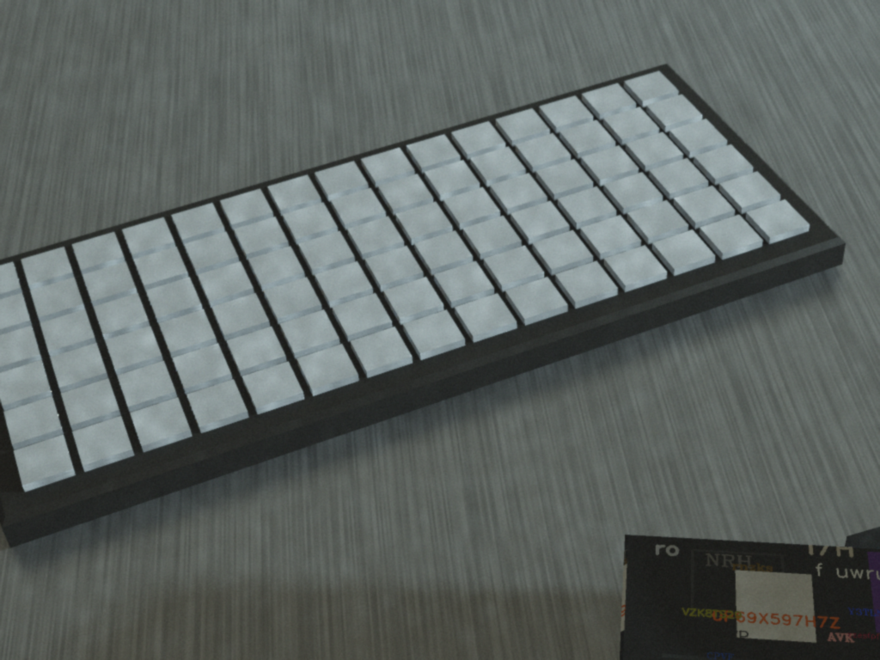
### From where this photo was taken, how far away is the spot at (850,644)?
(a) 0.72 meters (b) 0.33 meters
b

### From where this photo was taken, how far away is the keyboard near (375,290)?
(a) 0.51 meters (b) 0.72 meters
a

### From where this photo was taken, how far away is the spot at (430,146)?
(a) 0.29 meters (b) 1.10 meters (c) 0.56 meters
c

